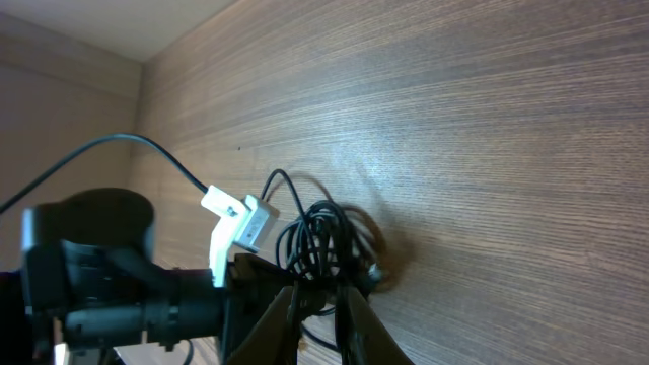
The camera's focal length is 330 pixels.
Quick one: depth of pixel (181, 100) (mm)? Tell me briefly. Answer: The camera depth at pixel (181, 100) is 727 millimetres.
is pixel (299, 104) nearer to camera compared to pixel (548, 131)
True or false? Answer: False.
What's the 3D distance pixel (69, 226) to pixel (550, 89) (mm)? Tell me briefly. Answer: From pixel (69, 226) to pixel (550, 89) it is 343 millimetres.
Camera distance of pixel (550, 89) (mm)? Tell me briefly. Answer: Looking through the camera, pixel (550, 89) is about 247 millimetres away.
